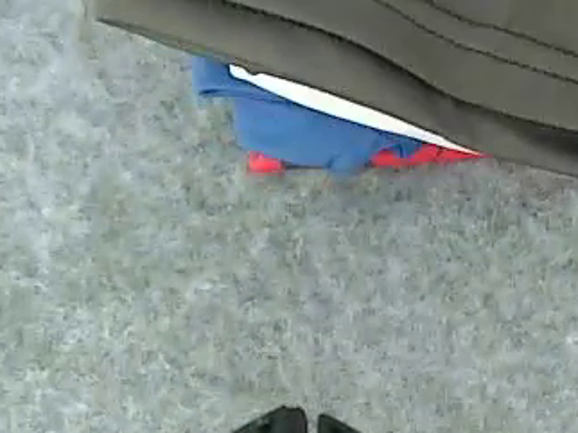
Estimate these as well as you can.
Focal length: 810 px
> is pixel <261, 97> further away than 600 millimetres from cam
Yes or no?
no
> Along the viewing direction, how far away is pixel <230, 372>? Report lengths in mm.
Pixel <230, 372> sits about 262 millimetres away.
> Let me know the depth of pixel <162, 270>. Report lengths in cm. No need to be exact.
The camera is 26 centimetres from pixel <162, 270>.
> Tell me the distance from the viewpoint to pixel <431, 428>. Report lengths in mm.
Close to 261 millimetres.
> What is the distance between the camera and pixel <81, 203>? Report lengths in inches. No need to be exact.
About 10 inches.
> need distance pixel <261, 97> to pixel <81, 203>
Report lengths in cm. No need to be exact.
Around 7 centimetres, point to point.
